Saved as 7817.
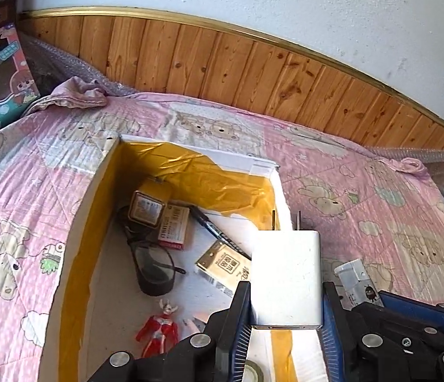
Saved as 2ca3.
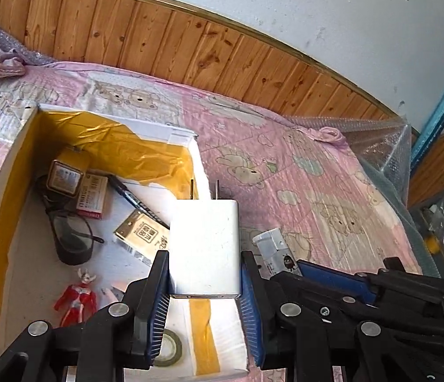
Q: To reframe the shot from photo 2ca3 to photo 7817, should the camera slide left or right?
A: Left.
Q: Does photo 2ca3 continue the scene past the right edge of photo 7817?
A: Yes.
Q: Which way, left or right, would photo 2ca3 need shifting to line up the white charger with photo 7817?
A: Right.
